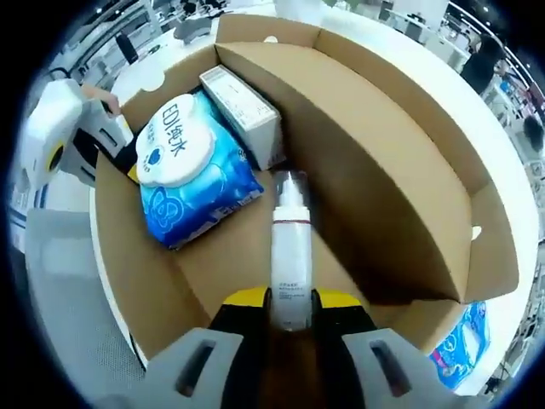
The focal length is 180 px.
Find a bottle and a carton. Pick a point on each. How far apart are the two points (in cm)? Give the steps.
Bottle: pixel (289, 247), depth ≈ 12.1 cm
Carton: pixel (243, 106), depth ≈ 11.1 cm
Difference in the image plane ≈ 10.5 cm
Depth difference = 12.1 − 11.1 = 1.0 cm
Straight-line distance = √(difference in the image plane² + depth difference²) = √(10.5² + 1.0²) = 10.5 cm
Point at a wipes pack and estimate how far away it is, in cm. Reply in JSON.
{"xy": [192, 171], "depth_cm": 10.3}
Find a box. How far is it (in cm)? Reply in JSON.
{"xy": [383, 187], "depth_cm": 7.4}
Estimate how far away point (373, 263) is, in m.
0.125
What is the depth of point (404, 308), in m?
0.083
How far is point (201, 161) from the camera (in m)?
0.104
